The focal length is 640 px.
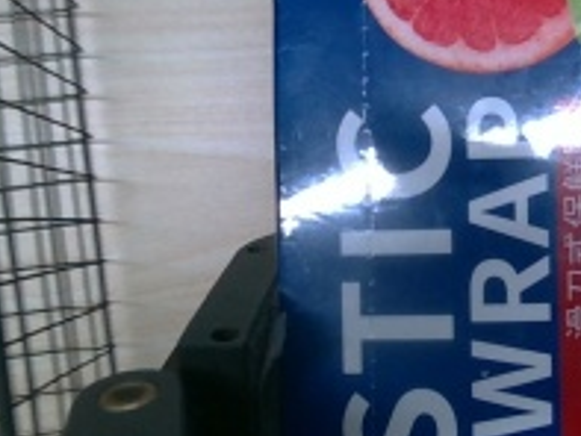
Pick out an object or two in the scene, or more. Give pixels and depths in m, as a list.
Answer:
- plastic wrap box (452, 181): 0.072 m

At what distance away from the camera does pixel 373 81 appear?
0.07m

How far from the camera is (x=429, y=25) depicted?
7.4 cm

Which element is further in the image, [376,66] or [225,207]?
[225,207]

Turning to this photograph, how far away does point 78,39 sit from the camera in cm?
21.3

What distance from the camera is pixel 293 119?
77 millimetres

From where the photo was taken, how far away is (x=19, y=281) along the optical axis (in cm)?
21.2

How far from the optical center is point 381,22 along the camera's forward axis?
75 millimetres

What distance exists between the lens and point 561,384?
6.9 centimetres

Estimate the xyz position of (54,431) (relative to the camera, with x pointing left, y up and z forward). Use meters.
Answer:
(0.073, -0.068, 0.213)

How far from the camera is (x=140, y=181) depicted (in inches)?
8.36

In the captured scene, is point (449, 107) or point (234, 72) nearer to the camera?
point (449, 107)

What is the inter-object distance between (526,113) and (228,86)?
150 mm

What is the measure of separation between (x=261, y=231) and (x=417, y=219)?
140mm

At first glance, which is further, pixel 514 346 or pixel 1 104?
pixel 1 104

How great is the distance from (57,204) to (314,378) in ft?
0.52

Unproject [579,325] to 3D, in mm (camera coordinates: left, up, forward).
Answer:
(-33, -12, 69)

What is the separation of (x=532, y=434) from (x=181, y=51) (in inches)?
6.80
